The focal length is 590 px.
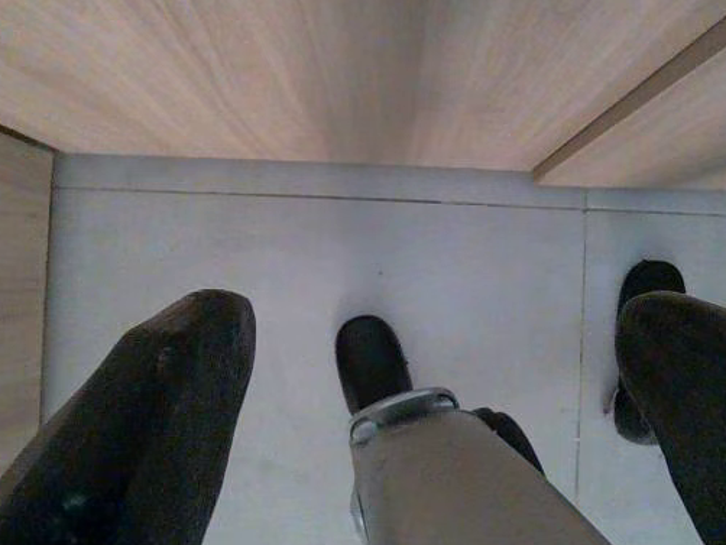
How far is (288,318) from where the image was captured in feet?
2.089

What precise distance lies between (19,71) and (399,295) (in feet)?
1.285

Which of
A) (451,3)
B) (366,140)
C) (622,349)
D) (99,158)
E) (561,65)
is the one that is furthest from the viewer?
(99,158)

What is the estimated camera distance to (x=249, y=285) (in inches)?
24.99

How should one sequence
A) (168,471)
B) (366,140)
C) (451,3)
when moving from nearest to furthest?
(168,471)
(451,3)
(366,140)

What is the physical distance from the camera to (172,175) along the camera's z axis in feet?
2.079

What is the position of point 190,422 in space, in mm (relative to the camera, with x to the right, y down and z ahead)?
(-21, 18, 73)

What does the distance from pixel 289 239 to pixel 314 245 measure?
1.05 inches

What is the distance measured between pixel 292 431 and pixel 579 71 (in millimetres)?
468

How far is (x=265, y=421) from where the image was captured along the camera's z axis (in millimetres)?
638

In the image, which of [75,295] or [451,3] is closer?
[451,3]

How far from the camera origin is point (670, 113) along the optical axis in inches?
13.72

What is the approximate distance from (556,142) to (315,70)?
0.227 m

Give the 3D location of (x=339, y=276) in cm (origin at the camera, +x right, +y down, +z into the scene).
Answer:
(-2.6, 0.5, 63.5)

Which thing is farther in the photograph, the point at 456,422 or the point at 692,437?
the point at 456,422

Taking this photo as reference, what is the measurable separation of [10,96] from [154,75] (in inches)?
5.09

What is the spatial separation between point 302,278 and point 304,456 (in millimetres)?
191

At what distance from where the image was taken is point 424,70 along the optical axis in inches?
12.96

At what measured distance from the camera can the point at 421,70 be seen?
0.330 m

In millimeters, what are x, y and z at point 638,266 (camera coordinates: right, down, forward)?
(301, -6, 632)

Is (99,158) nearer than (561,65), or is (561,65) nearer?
(561,65)

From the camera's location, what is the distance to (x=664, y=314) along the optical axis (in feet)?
0.288

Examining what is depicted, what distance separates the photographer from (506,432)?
1.208 ft
